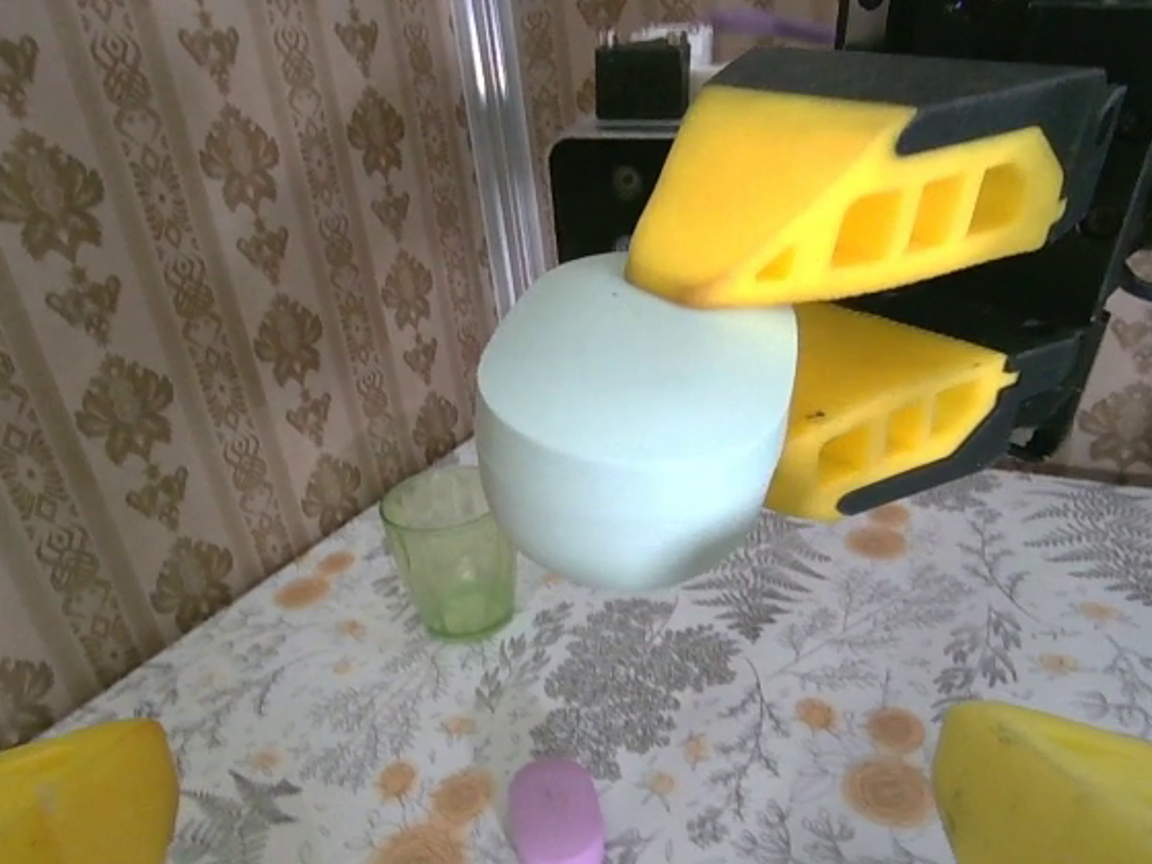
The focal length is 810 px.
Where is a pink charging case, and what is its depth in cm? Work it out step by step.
Position in the image: (555, 813)
Endpoints: (509, 829), (602, 823)
Size in the image = √((602 - 509)² + (829 - 823)²) = 93 px
Actual size ≈ 4.0 cm
Depth = focal length · actual size / size in the image = 810 · 4.0 / 93 = 34.8 cm
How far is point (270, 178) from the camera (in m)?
0.595
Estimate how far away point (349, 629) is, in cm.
54.1
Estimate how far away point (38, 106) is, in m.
0.459
